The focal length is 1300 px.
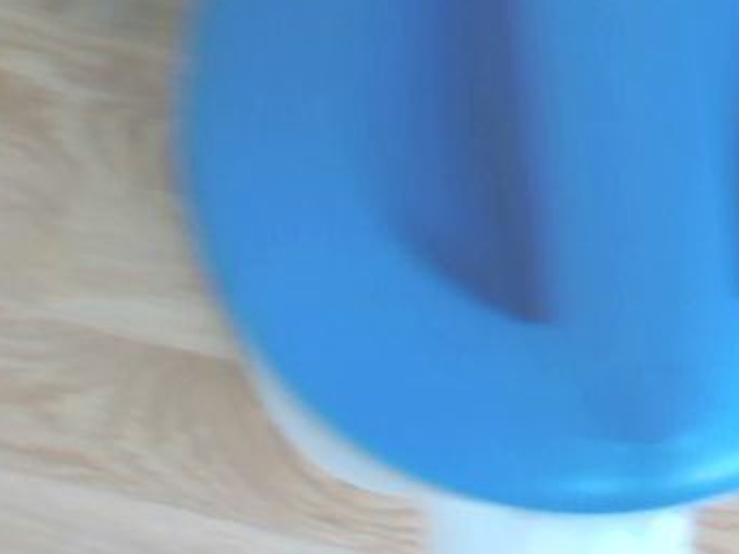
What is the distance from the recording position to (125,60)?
1.442ft

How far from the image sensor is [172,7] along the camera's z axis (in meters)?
0.444

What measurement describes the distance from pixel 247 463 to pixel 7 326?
0.091 meters

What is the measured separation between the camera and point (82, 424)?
0.420 metres

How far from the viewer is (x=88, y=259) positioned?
1.406 ft

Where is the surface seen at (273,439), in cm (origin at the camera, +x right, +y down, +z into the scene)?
(-3.2, 5.4, 42.4)

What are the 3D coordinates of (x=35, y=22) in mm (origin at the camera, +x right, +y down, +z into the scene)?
(-114, -87, 439)

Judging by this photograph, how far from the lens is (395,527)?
423mm

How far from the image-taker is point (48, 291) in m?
0.426

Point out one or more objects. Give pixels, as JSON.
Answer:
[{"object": "lid", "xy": [577, 155]}]

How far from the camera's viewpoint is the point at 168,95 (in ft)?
1.440

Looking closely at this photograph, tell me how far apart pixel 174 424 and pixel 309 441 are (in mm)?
45

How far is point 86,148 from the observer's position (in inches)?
17.09

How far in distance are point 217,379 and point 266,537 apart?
0.054m

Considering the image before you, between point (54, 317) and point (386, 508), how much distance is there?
0.414 feet
